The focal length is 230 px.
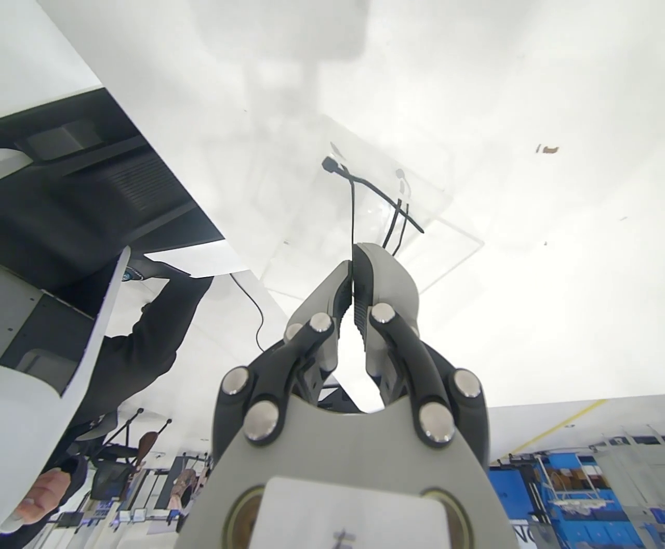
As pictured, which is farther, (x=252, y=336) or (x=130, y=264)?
(x=252, y=336)

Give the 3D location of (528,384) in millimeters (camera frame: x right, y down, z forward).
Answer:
(286, 208, 377)

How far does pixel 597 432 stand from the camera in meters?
3.168

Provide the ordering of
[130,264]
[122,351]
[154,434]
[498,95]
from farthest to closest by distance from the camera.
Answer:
1. [154,434]
2. [122,351]
3. [130,264]
4. [498,95]

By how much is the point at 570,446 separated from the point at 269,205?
19.274ft

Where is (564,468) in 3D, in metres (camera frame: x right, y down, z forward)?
(3.516, 3.511, 3.816)

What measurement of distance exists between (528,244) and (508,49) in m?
0.128

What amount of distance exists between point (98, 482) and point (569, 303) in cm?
459.1

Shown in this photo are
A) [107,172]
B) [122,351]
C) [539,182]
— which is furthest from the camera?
[122,351]

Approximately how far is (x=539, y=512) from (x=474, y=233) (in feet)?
21.325

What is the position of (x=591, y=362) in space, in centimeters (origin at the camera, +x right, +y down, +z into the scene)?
(33.0, 14.6, 32.0)

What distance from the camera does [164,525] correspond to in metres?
3.757

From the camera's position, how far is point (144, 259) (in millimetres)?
591

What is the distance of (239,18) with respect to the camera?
0.093 metres

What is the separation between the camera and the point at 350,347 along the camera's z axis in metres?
0.281

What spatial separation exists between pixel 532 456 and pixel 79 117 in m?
6.573

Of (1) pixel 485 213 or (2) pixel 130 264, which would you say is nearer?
(1) pixel 485 213

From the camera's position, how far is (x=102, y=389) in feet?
2.091

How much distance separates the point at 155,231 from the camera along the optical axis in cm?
54.6

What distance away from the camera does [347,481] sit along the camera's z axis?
4.9 cm

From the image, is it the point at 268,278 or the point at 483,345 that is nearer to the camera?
the point at 268,278

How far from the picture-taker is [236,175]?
136 millimetres

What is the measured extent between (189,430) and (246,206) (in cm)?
459.1
